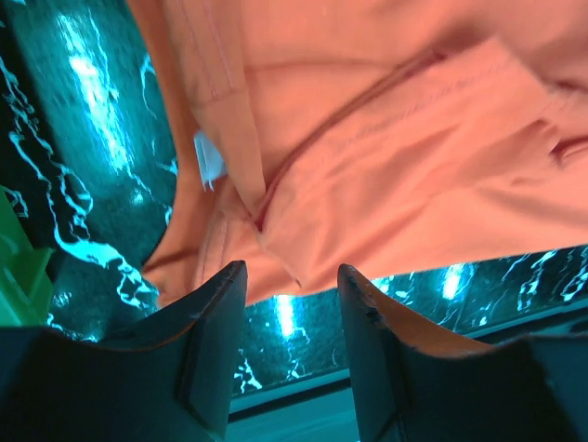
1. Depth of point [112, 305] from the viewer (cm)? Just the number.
21.9
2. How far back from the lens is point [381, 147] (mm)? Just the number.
193
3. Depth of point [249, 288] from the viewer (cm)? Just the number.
22.6
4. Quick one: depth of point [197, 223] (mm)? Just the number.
199
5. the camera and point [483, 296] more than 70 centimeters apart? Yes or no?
no
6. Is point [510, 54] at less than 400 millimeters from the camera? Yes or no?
yes
